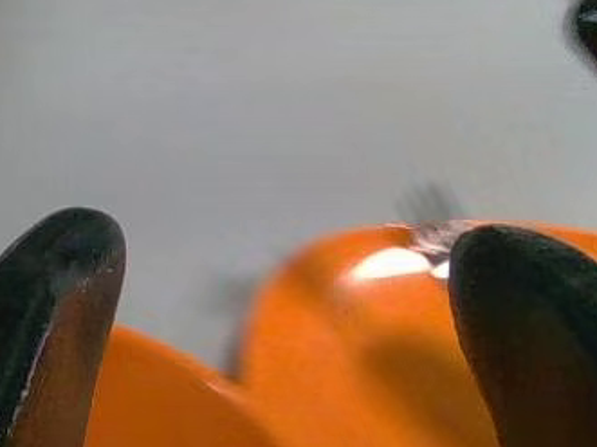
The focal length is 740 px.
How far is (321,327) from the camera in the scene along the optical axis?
0.31 meters

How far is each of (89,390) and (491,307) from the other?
5.1 cm

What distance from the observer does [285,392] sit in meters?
0.29

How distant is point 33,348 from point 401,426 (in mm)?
238

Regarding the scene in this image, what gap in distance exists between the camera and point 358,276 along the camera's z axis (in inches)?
13.10

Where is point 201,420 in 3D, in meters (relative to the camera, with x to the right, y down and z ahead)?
(-0.030, 0.060, 0.224)

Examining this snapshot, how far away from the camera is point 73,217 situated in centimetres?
9.3

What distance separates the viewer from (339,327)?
1.027ft

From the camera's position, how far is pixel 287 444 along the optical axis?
0.21 metres

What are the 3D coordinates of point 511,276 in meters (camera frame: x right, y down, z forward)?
(0.025, 0.006, 0.089)

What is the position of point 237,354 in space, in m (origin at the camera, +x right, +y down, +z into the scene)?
(-0.026, 0.056, 0.315)

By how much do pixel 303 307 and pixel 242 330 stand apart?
30 mm

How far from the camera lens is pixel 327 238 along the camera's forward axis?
348 millimetres

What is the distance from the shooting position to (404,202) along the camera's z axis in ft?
1.29

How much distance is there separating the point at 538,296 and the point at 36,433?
5.3 centimetres

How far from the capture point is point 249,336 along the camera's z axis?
1.000 ft

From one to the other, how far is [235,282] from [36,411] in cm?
28.0
